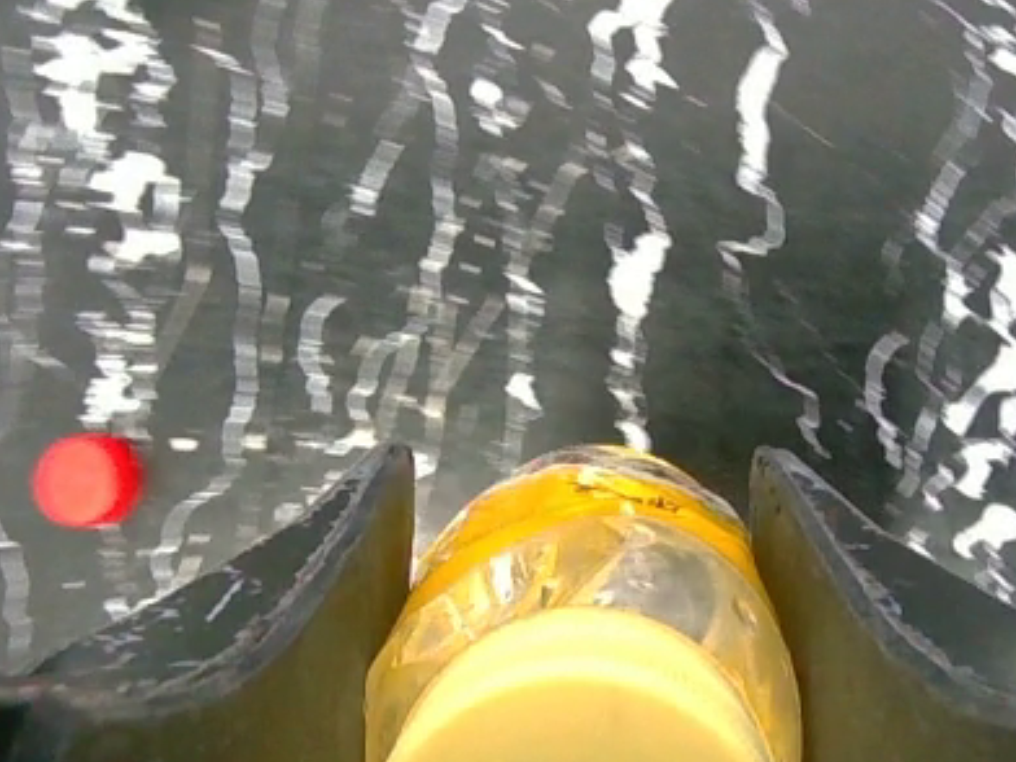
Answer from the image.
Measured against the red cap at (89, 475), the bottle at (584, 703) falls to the right in the image.
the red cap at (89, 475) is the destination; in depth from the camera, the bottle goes farther
